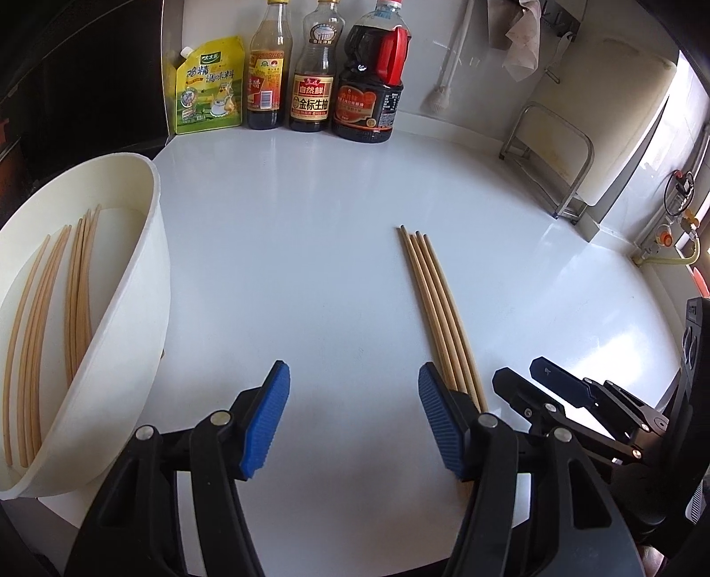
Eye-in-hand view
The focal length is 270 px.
- Tell me whether the surface at (361, 265) is closer to the camera than the white bowl @ (147, 284). (Y/N)
- N.
- Checking: how far is the surface at (168, 327) from my camera right now? Reply in plain English.
- Roughly 157 mm from the viewpoint.
- What's the distance to the surface at (311, 436) from the camera position? Reply in plain English.
- Depth: 138 mm.
